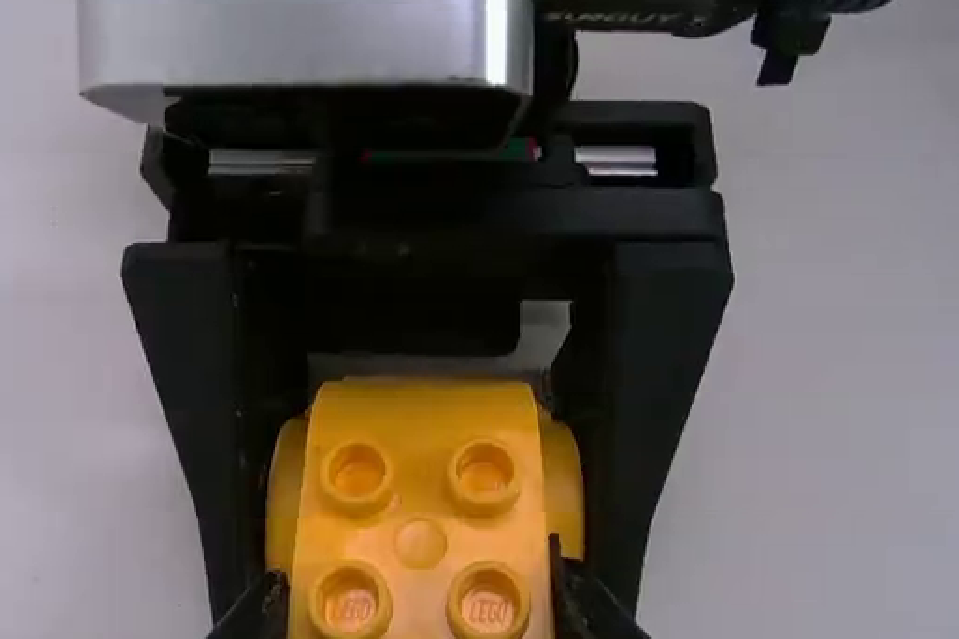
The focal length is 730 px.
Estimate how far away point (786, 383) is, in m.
0.183
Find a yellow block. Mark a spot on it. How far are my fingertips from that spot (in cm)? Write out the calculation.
Where the fingertips would meet: at (421, 604), depth ≈ 9.5 cm
Yellow block: at (408, 527), depth ≈ 9.1 cm
Forward = object depth - fingertip depth = 9.1 - 9.5 = -0.4 cm
Right of the fingertips ≈ -0.2 cm
Down from the fingertips ≈ -1.1 cm
Total distance = √(forward² + right² + down²) = √((-0.4)² + (-0.2)² + (-1.1)²) = 1.2 cm
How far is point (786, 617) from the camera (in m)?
0.146
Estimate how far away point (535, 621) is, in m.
0.085
